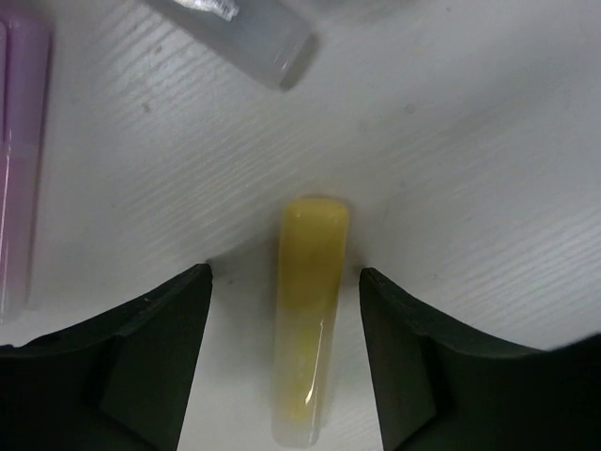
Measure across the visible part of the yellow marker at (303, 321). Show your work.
True size: about 2.4 cm
Edges: (276, 318), (334, 325)
Apparent size = sqrt((334 - 276)^2 + (325 - 318)^2) = 58 px
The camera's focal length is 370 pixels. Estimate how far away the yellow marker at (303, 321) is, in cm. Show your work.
Depth = focal length * true size / apparent size = 370 * 2.4 / 58 = 15.3 cm
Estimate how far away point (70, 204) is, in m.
0.139
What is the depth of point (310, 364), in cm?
15.5
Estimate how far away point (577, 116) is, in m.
0.127
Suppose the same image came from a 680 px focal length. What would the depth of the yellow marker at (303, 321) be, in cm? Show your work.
Depth = focal length * true size / apparent size = 680 * 2.4 / 58 = 28.1 cm
